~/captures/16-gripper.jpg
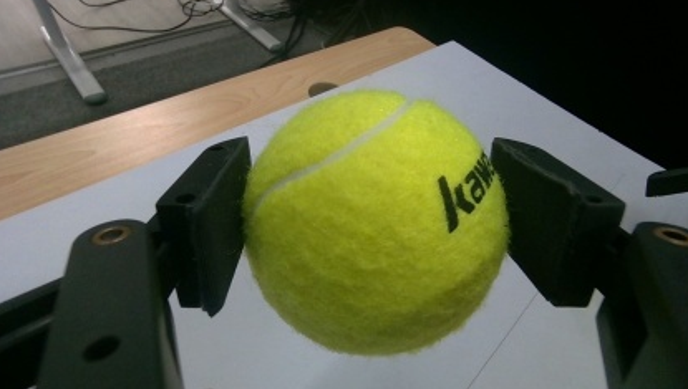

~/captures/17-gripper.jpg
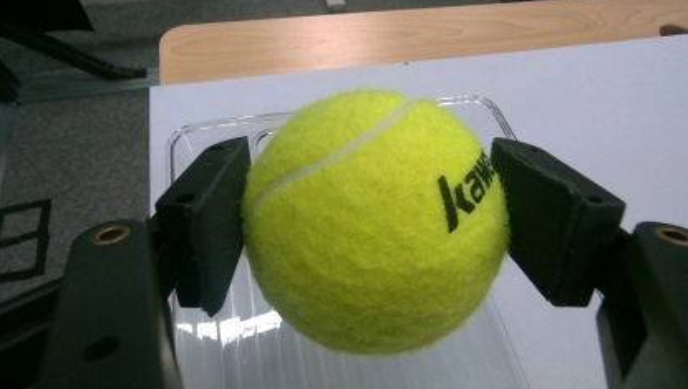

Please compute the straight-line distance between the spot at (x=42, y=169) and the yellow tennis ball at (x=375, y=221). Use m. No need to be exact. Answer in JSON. {"result_m": 1.21}
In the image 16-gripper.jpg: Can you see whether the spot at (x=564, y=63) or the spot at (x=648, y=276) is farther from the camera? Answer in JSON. {"result": "spot at (x=564, y=63)"}
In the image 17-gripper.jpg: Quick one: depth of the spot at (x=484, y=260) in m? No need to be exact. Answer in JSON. {"result_m": 0.07}
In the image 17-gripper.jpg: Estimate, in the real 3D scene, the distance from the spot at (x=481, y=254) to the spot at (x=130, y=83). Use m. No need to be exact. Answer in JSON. {"result_m": 1.33}
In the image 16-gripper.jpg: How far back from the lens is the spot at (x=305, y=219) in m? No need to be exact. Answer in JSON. {"result_m": 0.06}
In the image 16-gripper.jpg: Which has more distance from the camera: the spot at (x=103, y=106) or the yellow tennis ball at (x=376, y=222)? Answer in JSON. {"result": "spot at (x=103, y=106)"}
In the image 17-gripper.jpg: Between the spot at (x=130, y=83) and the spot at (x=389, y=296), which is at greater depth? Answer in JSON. {"result": "spot at (x=130, y=83)"}
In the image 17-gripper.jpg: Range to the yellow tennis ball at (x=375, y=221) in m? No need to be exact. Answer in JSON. {"result_m": 0.06}
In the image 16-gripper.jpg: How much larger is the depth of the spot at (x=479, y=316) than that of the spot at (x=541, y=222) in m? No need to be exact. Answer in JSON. {"result_m": 0.19}
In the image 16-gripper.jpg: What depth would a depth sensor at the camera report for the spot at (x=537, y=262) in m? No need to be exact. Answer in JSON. {"result_m": 0.09}
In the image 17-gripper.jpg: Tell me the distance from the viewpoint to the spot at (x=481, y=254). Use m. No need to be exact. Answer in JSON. {"result_m": 0.07}
